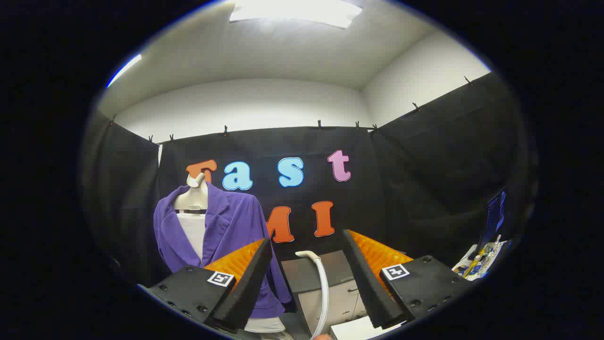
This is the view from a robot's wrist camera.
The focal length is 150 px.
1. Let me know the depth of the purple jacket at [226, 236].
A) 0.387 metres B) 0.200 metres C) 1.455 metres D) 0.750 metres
A)
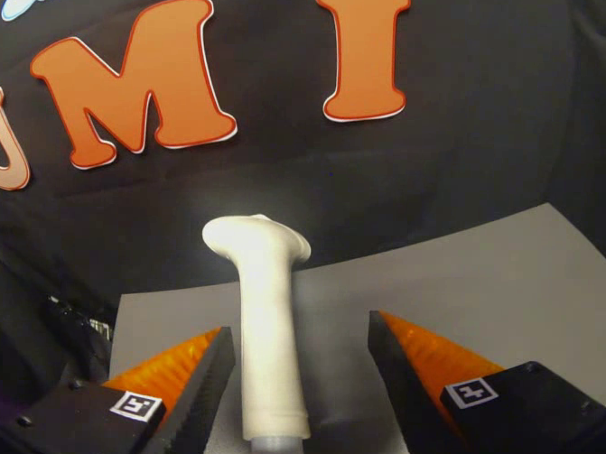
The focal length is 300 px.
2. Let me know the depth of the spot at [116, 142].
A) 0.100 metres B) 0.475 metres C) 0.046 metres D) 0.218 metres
B)
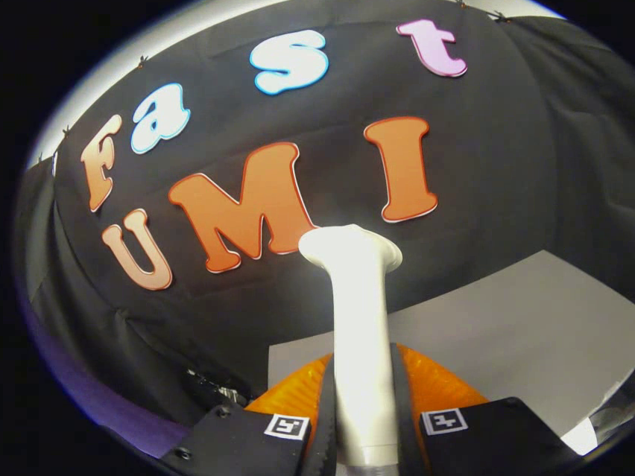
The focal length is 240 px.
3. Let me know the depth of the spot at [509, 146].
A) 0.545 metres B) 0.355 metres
A)
